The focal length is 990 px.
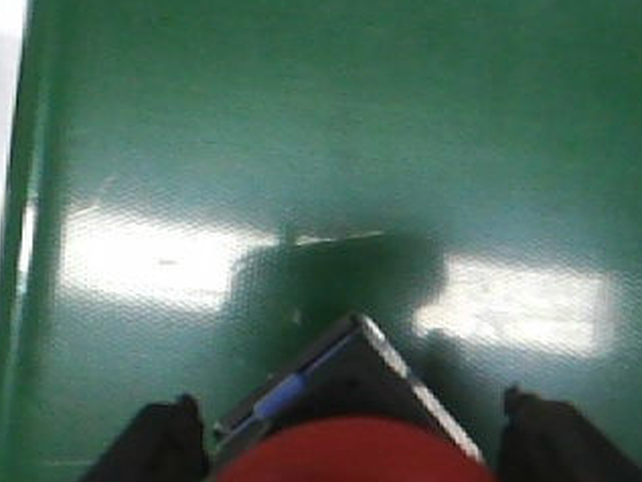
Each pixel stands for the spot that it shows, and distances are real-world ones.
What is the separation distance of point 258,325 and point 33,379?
43 mm

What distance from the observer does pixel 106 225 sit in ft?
0.616

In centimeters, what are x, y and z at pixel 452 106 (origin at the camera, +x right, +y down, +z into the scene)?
(2.5, -2.5, 18.6)

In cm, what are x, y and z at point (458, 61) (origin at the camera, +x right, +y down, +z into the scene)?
(2.6, -3.4, 18.6)

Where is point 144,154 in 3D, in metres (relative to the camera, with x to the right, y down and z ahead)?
(-0.033, -0.016, 0.188)

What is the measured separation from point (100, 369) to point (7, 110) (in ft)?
0.322

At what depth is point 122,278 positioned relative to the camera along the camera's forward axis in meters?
0.187

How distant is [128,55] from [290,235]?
0.046m

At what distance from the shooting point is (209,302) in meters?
0.186

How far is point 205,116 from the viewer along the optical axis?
188 mm

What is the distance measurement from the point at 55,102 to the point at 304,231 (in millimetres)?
53

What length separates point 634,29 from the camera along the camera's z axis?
18.4 cm

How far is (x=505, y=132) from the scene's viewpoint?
18.5 centimetres

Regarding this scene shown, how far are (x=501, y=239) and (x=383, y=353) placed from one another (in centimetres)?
4.6

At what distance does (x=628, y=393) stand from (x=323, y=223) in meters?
0.065

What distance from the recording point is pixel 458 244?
0.607ft

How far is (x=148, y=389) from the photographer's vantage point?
0.186 m

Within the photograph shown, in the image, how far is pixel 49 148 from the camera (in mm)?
189
